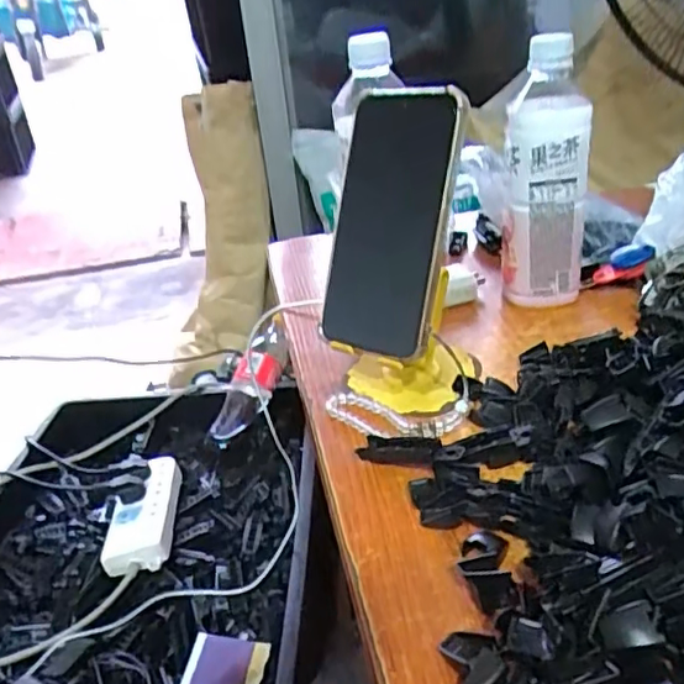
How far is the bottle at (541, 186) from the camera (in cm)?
54.2
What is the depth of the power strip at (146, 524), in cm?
86.0
